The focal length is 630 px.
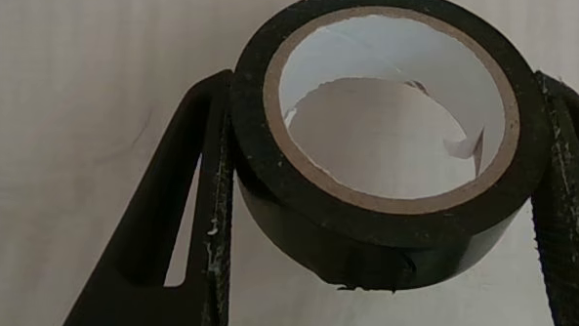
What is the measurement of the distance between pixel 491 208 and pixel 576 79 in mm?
89

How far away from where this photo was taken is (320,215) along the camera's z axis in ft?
0.308

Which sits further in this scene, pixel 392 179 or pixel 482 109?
pixel 392 179

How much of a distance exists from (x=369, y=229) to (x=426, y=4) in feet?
0.164

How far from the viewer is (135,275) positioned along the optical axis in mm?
83

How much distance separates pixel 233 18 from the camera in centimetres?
15.1

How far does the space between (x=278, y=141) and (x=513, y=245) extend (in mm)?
93

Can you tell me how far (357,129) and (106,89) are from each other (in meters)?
0.060

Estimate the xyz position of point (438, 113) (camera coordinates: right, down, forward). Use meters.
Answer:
(0.038, -0.013, 0.160)

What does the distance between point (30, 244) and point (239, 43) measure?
66 mm

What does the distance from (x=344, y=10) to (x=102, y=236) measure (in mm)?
79

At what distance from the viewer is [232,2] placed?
0.150m

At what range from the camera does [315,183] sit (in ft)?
0.317

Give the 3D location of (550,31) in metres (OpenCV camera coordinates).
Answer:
(0.069, -0.035, 0.161)

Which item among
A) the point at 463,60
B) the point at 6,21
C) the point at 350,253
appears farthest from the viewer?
the point at 6,21

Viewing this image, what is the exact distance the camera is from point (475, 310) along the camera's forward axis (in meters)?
0.168

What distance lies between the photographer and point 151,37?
5.86 inches

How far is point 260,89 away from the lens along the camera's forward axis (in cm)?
10.7

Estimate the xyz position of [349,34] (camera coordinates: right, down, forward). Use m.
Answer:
(0.011, -0.025, 0.120)

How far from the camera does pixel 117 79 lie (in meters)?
0.149

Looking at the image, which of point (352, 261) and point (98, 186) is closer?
point (352, 261)

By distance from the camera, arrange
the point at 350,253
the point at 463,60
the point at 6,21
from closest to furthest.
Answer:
the point at 350,253 → the point at 463,60 → the point at 6,21

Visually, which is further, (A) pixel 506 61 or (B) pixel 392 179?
(B) pixel 392 179
